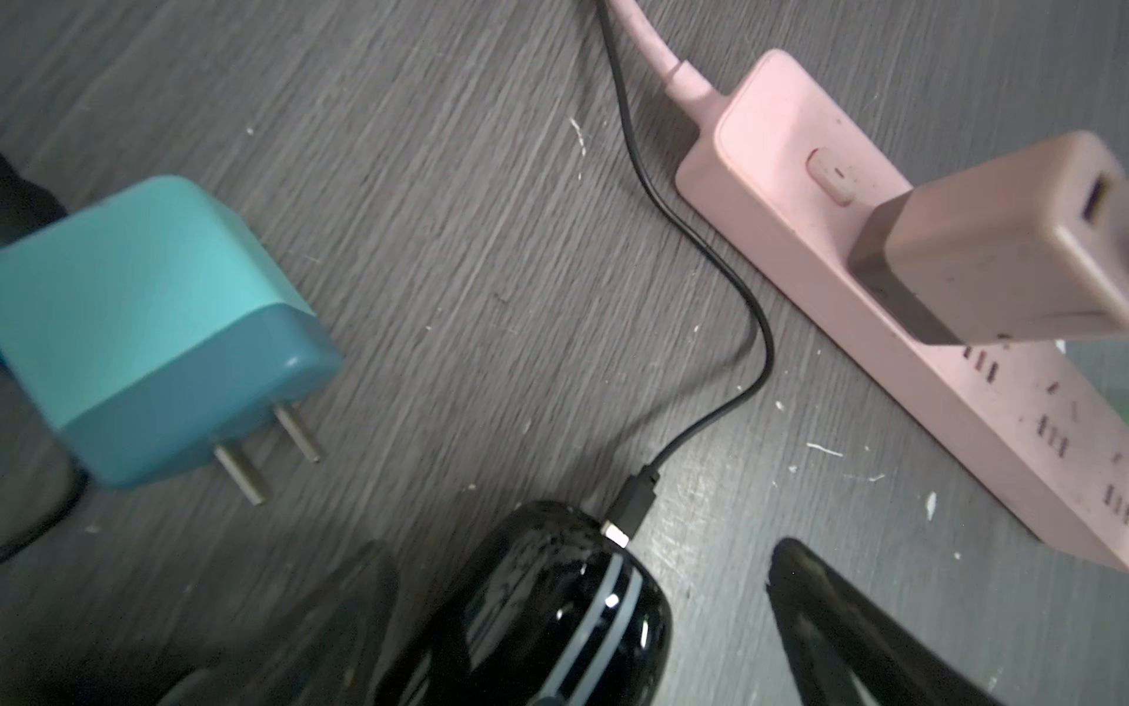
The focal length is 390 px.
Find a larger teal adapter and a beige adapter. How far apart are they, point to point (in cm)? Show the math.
Larger teal adapter: pixel (166, 342), depth ≈ 7.2 cm
Beige adapter: pixel (994, 256), depth ≈ 9.1 cm
Offset across the image ≈ 17.3 cm
Depth offset = 9.1 - 7.2 = 1.9 cm
Distance = √(offset across the image² + depth offset²) = √(17.3² + 1.9²) = 17.4 cm
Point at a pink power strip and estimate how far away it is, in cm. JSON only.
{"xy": [785, 175], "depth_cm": 12.0}
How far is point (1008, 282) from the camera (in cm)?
9.4
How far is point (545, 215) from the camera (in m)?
0.124
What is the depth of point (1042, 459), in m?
0.137
